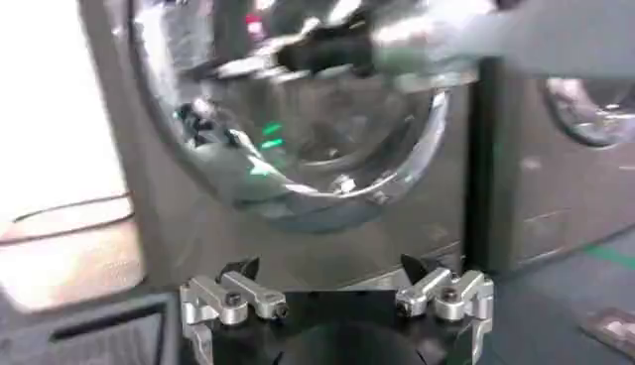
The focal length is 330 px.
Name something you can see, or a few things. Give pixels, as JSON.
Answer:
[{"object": "door", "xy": [327, 187]}]

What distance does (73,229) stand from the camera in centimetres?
72.1
